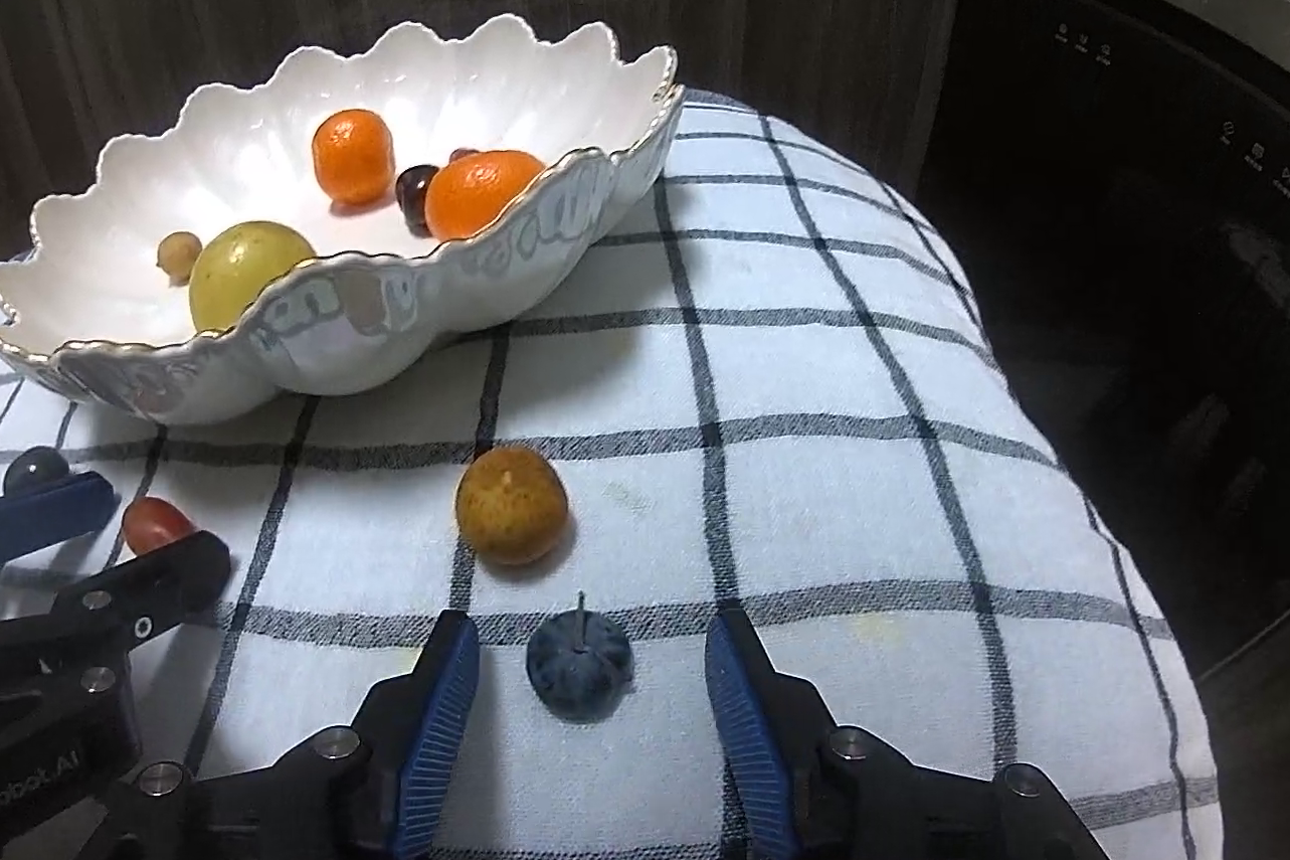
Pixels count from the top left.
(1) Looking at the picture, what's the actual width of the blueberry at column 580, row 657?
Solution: It's about 2cm across.
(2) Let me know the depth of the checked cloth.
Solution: Roughly 17cm.
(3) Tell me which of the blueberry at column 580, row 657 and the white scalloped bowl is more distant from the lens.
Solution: The white scalloped bowl is deeper.
